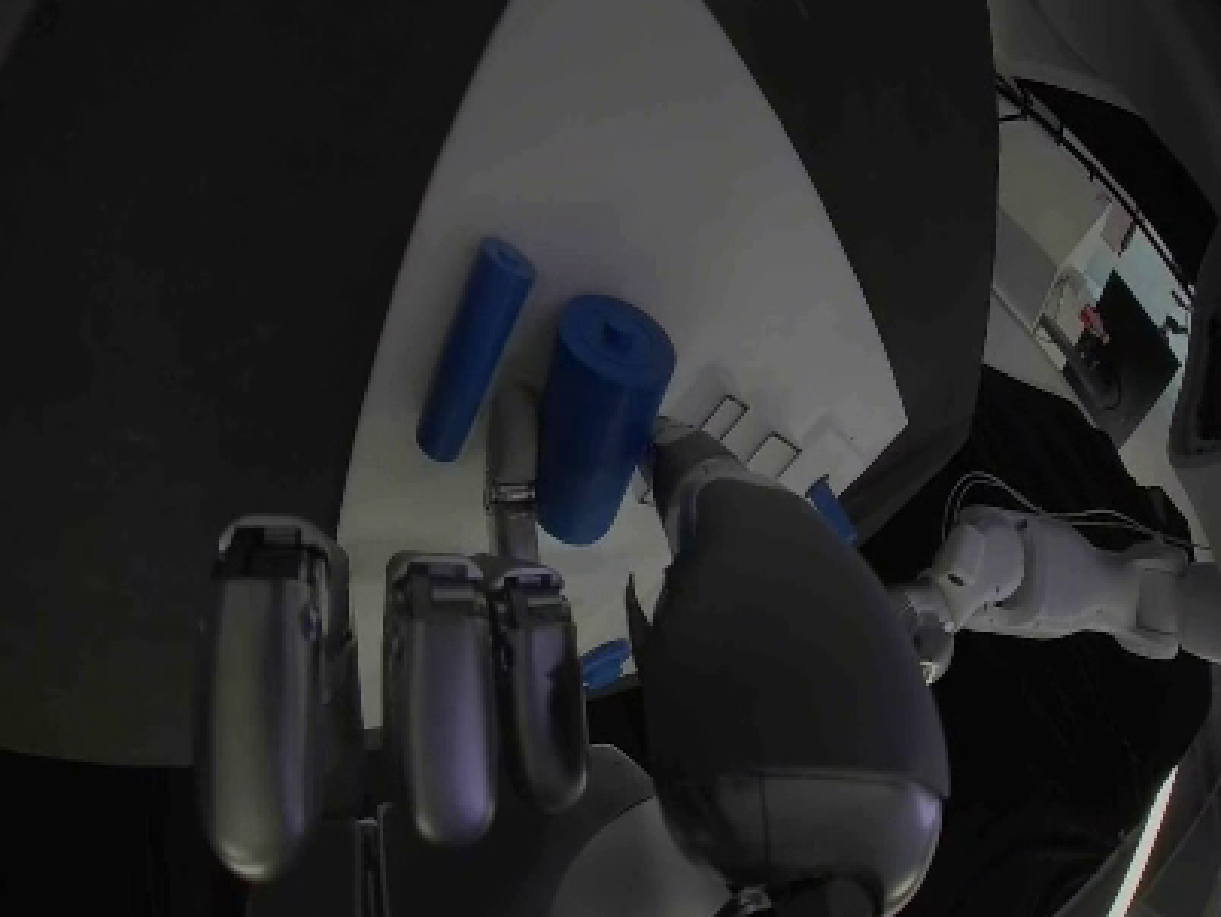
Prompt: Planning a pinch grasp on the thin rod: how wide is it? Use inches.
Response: About 0.5 inches, judging by the image.

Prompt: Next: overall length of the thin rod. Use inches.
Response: I'd guess 1.9 inches.

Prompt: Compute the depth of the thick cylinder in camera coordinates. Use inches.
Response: Roughly 3.9 inches from the viewpoint.

